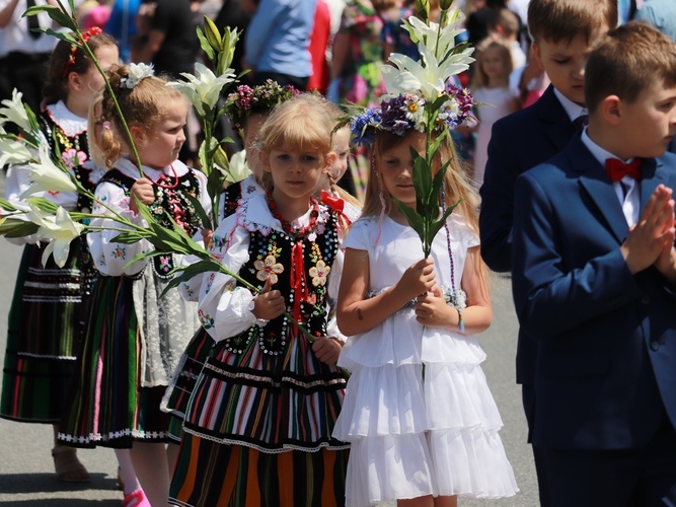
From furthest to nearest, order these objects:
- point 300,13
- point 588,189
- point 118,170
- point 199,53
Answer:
point 199,53 > point 300,13 > point 118,170 > point 588,189

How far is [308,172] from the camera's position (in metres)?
8.30

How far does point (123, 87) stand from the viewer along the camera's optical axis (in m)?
9.52

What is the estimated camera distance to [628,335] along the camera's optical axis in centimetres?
593

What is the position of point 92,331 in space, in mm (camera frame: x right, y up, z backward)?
(-863, -273, -9723)

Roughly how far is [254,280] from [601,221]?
2480mm

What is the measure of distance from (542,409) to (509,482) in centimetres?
165

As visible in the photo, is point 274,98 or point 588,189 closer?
point 588,189

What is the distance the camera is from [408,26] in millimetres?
7247

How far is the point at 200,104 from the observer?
8.73 meters

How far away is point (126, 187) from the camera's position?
939cm

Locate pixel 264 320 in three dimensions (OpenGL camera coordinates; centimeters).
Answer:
(-22, -20, -828)

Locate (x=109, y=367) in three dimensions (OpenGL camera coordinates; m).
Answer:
(-0.79, -0.40, -9.57)

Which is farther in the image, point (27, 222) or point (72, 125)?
point (72, 125)

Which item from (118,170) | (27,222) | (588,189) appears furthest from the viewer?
(118,170)

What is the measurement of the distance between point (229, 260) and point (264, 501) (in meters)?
0.73

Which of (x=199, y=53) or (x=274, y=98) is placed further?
(x=199, y=53)

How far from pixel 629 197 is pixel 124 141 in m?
3.63

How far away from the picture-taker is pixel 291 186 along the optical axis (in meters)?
8.29

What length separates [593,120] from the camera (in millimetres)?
6095

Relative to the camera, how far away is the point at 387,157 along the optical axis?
25.7 ft

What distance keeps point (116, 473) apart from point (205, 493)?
3027mm

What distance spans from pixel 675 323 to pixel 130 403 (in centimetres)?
378
